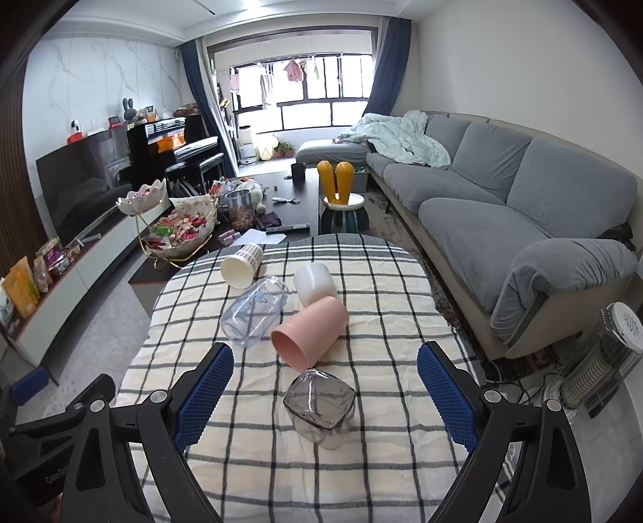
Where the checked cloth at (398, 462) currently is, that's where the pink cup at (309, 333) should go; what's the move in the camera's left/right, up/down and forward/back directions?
4.2 inches right; 5.6 inches down; 3.7 inches back
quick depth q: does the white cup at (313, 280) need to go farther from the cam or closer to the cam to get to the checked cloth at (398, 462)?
Closer
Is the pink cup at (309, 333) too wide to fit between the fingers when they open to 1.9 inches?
Yes
